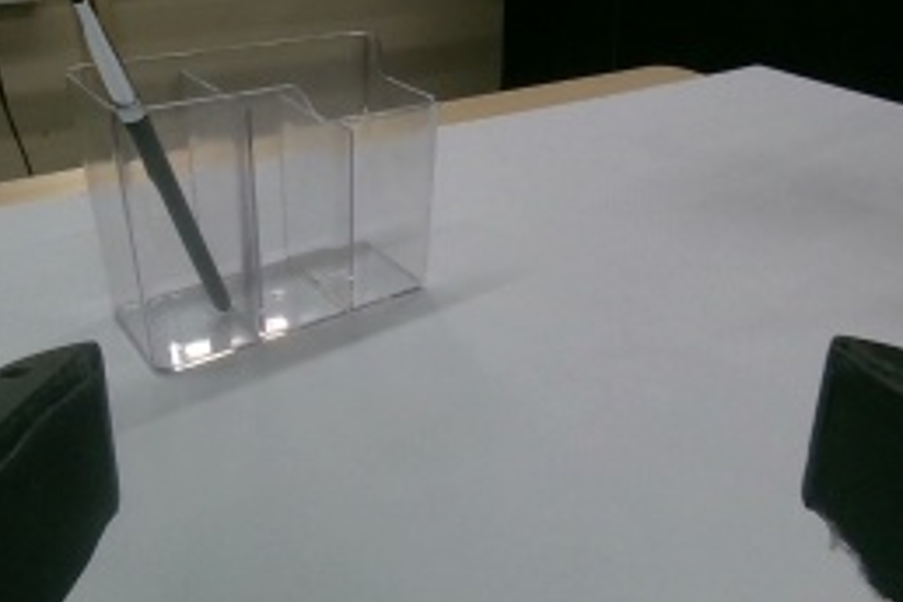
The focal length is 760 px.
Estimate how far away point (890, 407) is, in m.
0.076
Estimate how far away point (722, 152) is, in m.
0.505
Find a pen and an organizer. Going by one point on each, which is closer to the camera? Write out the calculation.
Pen: pixel (110, 68), depth ~ 22.3 cm
Organizer: pixel (295, 134), depth ~ 26.6 cm
Comparison: 22.3 < 26.6
Closer to the camera: pen
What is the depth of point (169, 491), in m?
0.237
